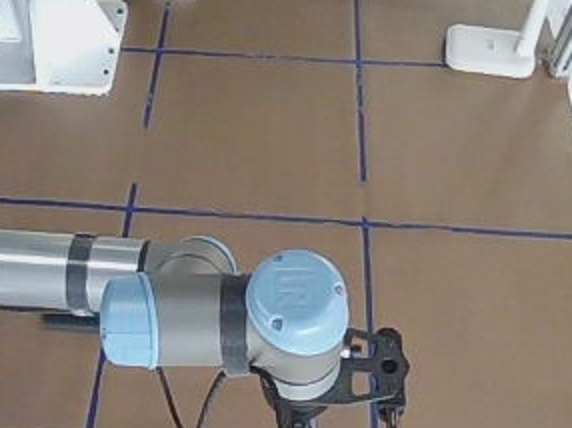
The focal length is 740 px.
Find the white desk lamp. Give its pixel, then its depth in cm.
(475, 49), 145.6 cm
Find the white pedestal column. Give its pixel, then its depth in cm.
(49, 31), 137.8 cm
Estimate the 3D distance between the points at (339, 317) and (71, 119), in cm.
95.5
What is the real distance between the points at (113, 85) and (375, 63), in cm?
51.7
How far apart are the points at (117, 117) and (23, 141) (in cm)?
17.7
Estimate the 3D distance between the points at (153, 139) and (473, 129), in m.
0.592
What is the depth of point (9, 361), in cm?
109.5
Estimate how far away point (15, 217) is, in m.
1.247
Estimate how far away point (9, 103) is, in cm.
140.0
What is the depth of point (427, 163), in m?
1.317
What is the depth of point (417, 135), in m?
1.357
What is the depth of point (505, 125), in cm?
137.1
